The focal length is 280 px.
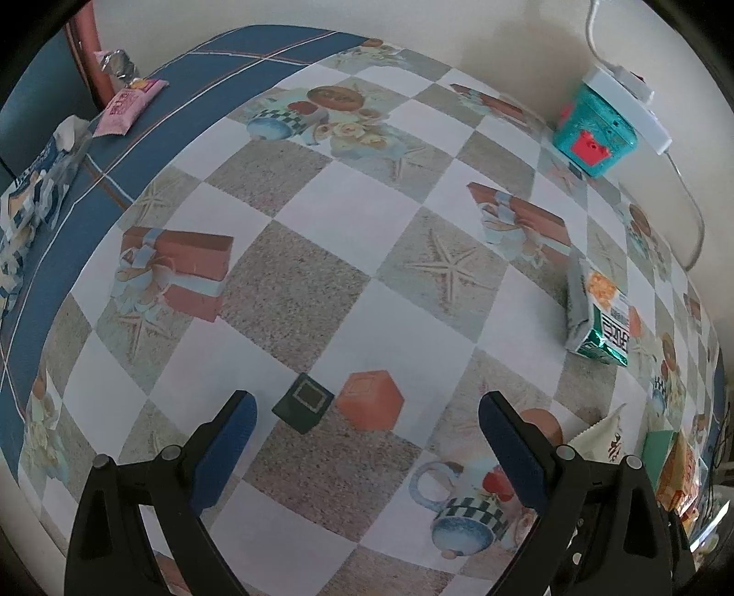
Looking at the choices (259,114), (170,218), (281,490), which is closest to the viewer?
(281,490)

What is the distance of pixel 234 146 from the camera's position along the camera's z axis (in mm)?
163

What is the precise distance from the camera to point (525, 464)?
0.069 m

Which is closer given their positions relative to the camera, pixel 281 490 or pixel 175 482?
pixel 175 482

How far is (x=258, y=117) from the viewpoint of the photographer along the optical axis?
17.5 centimetres

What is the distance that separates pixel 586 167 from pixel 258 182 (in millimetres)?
336

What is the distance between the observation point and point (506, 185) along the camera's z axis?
18.4 centimetres

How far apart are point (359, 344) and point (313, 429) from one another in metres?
0.047

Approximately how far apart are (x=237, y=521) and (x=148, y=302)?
129 millimetres

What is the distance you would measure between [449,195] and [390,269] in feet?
0.239

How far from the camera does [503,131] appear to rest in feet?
0.688

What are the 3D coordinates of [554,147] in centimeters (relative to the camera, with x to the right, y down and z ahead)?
(21.1, -18.8, 22.1)

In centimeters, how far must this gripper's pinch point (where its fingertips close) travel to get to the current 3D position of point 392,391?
1.3

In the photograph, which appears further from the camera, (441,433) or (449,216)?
(449,216)

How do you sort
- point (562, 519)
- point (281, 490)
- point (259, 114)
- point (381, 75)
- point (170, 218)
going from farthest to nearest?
1. point (381, 75)
2. point (259, 114)
3. point (170, 218)
4. point (281, 490)
5. point (562, 519)

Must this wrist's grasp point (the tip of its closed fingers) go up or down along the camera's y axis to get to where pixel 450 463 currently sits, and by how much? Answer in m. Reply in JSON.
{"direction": "down", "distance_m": 0.041}

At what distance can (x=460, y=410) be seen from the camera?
134mm

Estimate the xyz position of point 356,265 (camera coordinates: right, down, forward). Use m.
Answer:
(-0.005, -0.027, 0.148)

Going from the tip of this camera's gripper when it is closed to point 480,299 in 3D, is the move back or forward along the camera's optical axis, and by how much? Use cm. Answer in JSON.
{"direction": "forward", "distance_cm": 2.2}

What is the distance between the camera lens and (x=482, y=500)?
12.1cm

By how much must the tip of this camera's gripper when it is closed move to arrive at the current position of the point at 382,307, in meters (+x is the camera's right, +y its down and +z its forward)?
(0.009, -0.039, 0.013)

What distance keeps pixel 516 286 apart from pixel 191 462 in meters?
0.184

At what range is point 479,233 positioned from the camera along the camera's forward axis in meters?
0.166

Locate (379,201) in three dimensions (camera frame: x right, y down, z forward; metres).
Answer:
(0.008, -0.070, 0.162)

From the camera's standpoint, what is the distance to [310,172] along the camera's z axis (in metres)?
0.162

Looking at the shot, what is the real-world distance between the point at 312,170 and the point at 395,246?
0.248 ft

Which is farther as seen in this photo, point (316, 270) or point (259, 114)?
point (259, 114)
